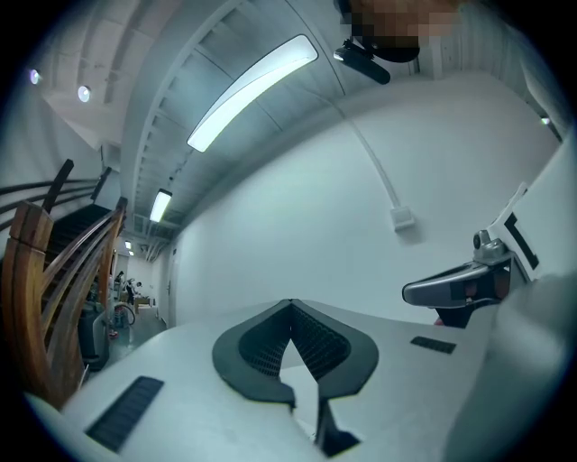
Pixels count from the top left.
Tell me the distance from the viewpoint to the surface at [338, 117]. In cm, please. 84.6 cm
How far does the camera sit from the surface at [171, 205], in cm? 213.7 cm
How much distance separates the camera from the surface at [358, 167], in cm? 67.0 cm
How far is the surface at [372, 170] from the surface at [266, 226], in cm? 74.9 cm
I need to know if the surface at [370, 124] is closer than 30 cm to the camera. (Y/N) N
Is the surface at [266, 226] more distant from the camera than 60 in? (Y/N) N
